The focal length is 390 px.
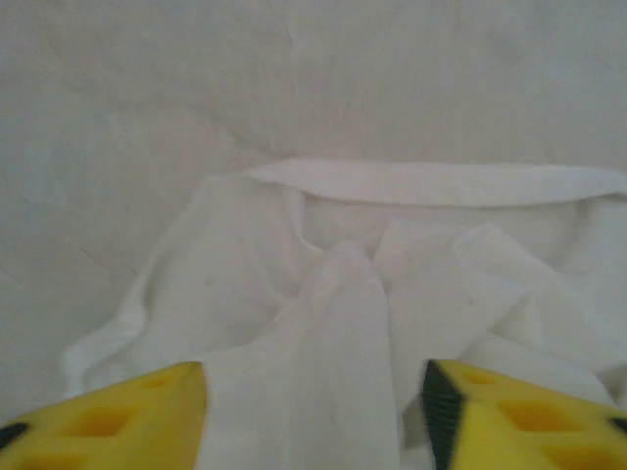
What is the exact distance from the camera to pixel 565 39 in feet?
0.64

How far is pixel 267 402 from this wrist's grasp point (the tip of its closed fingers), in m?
0.08

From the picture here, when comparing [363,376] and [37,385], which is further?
[37,385]

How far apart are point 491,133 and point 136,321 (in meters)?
0.23

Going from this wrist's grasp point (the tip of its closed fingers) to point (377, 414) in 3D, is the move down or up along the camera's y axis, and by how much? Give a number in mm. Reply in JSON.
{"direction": "down", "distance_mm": 30}

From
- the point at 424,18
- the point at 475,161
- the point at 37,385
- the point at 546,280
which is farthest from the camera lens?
the point at 37,385

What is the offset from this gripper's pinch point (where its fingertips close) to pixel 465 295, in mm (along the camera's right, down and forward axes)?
(60, -12, 58)

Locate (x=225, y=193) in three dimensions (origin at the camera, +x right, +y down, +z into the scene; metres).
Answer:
(-0.050, -0.026, 0.231)

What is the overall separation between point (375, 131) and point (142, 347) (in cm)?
18.4

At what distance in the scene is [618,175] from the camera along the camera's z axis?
177 millimetres

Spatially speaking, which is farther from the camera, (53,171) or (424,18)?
(53,171)

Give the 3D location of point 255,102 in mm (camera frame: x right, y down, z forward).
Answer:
(-33, -83, 239)

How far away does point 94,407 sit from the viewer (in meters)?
0.07

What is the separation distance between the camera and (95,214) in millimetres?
255

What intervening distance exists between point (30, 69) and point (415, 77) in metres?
0.30

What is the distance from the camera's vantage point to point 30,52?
304 mm

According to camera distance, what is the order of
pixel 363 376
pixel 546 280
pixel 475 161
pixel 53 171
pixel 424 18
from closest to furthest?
pixel 363 376
pixel 546 280
pixel 475 161
pixel 424 18
pixel 53 171

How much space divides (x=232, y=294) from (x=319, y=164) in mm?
88

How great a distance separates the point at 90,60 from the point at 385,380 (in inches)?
11.89

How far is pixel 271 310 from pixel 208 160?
0.10 m

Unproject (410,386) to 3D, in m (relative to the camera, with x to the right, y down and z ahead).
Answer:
(0.038, 0.057, 0.144)

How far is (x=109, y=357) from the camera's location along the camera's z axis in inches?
9.05

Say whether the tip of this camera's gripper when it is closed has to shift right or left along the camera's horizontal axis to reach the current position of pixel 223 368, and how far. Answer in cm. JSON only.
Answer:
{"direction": "left", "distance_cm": 4.1}

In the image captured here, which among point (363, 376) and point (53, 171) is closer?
point (363, 376)

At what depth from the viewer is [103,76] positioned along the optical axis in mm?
278

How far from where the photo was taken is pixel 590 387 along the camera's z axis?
14.0 centimetres

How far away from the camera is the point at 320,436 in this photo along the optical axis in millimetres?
146
